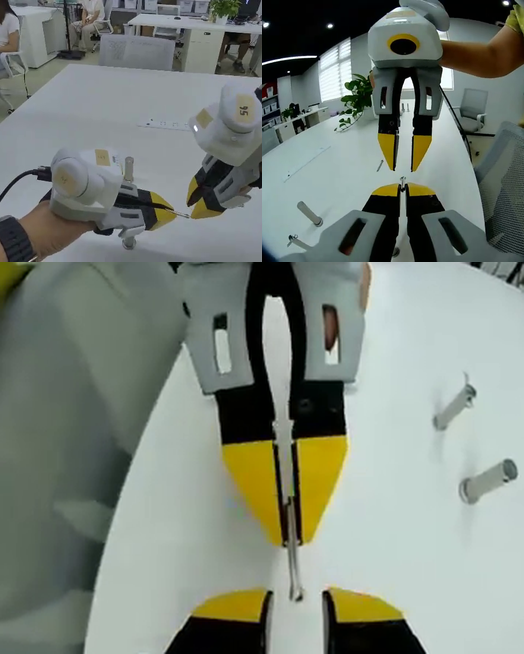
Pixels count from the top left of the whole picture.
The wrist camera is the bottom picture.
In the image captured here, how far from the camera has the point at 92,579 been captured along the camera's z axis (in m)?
0.250

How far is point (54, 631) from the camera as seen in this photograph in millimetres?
200

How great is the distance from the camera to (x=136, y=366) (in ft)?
1.088

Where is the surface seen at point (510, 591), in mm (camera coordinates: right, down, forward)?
(237, 132, 208)

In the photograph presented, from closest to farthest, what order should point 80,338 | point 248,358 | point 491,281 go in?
point 248,358, point 80,338, point 491,281

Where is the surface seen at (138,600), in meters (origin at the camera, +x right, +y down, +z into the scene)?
(-0.102, 0.115, 0.219)

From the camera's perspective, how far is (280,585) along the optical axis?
8.84 inches

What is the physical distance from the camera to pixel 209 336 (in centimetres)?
12.0

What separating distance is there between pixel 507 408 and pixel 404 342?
0.497 ft

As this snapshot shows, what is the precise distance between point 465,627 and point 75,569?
35.5 centimetres

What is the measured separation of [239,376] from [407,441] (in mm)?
208

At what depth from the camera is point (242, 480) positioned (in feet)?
0.404

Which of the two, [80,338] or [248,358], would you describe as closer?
[248,358]

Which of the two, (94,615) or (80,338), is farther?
(80,338)

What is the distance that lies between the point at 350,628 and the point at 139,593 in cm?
20.1

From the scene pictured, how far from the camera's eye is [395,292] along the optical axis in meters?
0.350

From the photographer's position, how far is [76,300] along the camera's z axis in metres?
0.225
